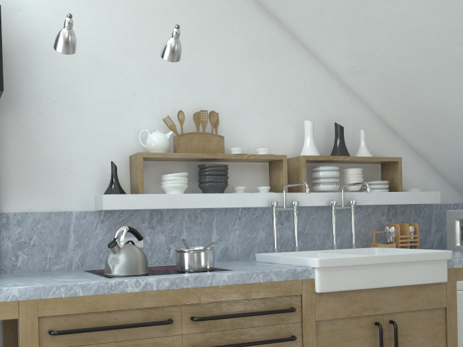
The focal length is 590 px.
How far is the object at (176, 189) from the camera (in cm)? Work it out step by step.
Edges: (161, 186), (187, 187)
Physical size ≈ 17.7 cm
Size in the image = √((187 − 161)² + (187 − 186)²) = 26 px
Distance from the camera = focal length × physical size ÷ size in the image = 590 × 17.7 ÷ 26 = 401.7 cm
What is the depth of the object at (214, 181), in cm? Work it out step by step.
Edges: (197, 180), (227, 181)
Physical size ≈ 20.4 cm
Size in the image = √((227 − 197)² + (181 − 180)²) = 30 px
Distance from the camera = focal length × physical size ÷ size in the image = 590 × 20.4 ÷ 30 = 401.2 cm
